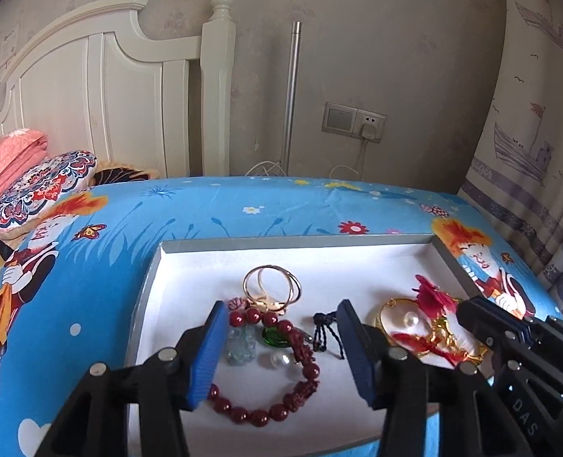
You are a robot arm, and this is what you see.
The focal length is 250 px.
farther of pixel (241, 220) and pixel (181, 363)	pixel (241, 220)
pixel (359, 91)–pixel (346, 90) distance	3.8 cm
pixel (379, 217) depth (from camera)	33.6 cm
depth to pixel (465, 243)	31.0 cm
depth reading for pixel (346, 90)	60.3 cm
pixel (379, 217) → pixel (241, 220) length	19.1 cm
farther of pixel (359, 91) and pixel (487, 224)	pixel (359, 91)
